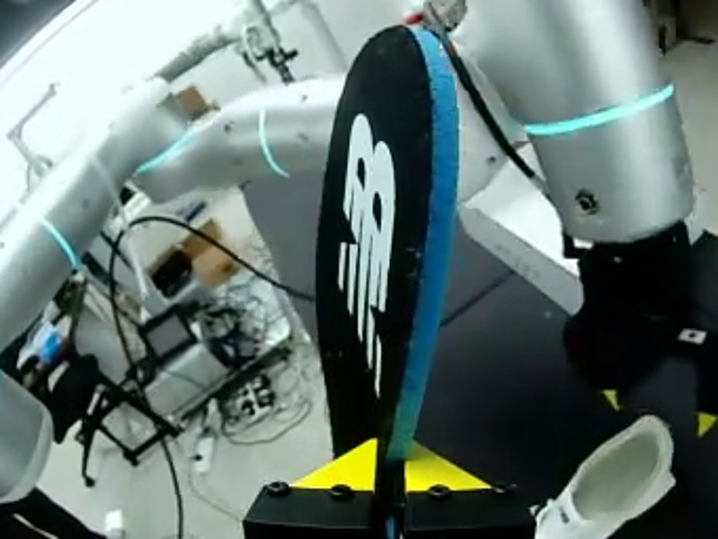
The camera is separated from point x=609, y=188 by 8.3 inches.
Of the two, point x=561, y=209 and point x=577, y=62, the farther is point x=561, y=209.
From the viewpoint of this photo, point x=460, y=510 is 3.0 inches away.
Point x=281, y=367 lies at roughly 79.1 inches from the camera.
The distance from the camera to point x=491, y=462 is 21.1 inches.
